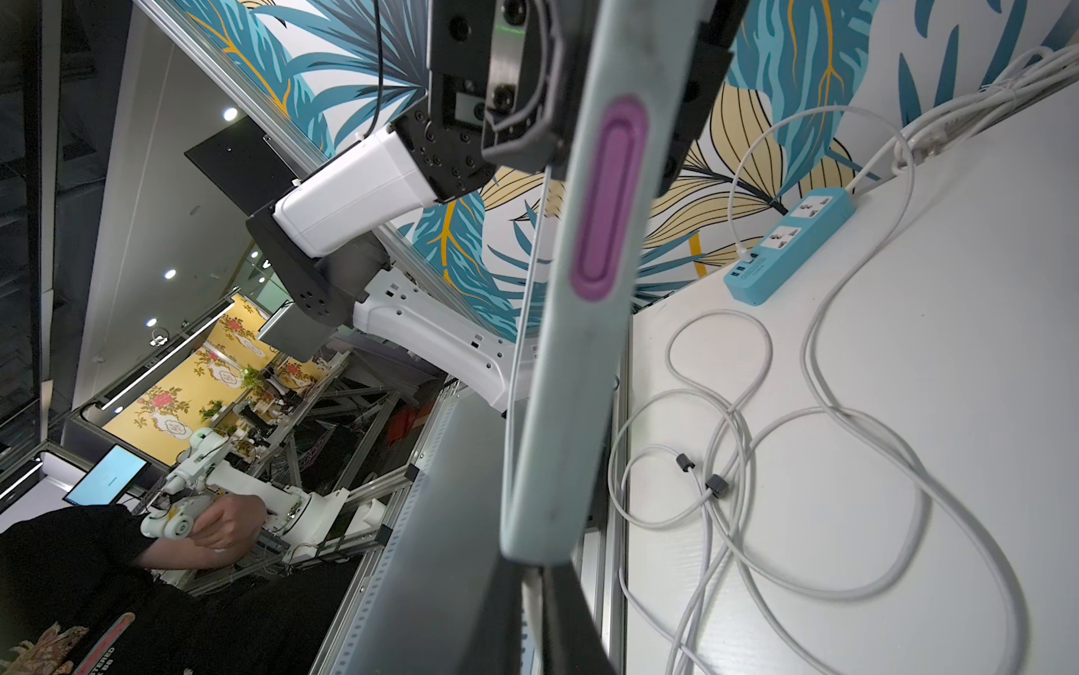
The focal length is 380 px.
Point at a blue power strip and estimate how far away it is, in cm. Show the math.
Pixel: (811, 223)
Edges: (774, 228), (805, 260)
Span in pixels = sqrt((805 - 774)^2 + (260 - 228)^2) = 45 px
Physical span: about 5.2 cm
Distance from the camera = focal length * physical span / span in pixels = 380 * 5.2 / 45 = 43.9 cm
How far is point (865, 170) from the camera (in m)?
0.461
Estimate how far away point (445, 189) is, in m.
0.298
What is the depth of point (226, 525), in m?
0.781
